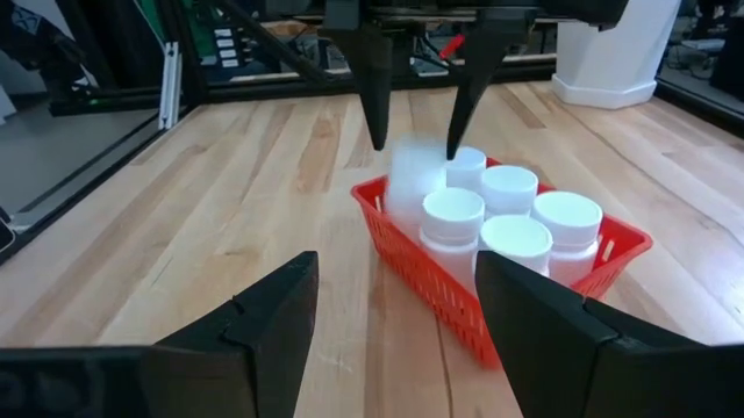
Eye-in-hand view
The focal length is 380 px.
> If the hand sits mid-frame, which side of it, right or left, has less room to spare because of the bottle @ [570, 214]?
right
> Which side of centre, left or right, is the only one the bottle @ [570, 214] is present in?
right
